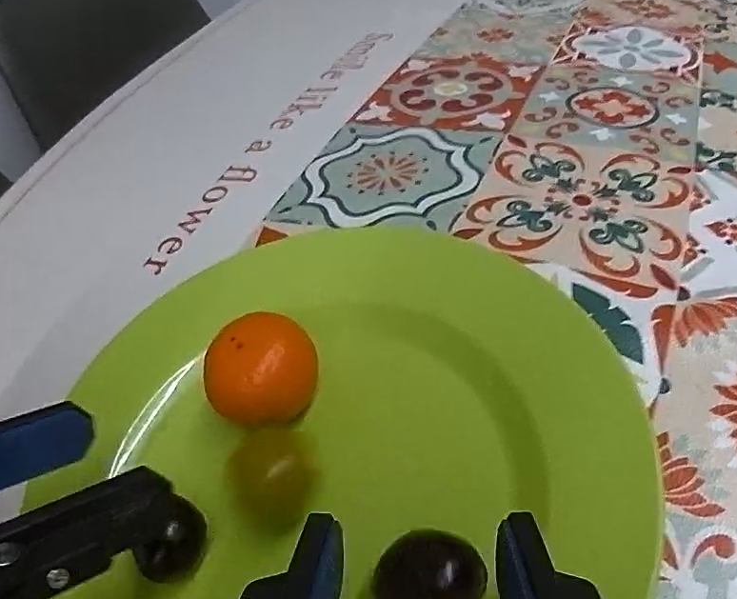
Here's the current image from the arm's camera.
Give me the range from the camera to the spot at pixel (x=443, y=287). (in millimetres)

210 mm

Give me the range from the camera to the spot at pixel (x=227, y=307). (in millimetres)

230 mm

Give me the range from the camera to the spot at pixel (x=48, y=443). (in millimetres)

146 mm

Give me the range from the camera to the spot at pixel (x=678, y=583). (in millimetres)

136 mm

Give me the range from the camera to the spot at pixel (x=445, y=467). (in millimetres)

174 mm

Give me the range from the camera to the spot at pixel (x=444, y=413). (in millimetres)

186 mm

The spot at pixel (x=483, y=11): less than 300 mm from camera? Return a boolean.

false

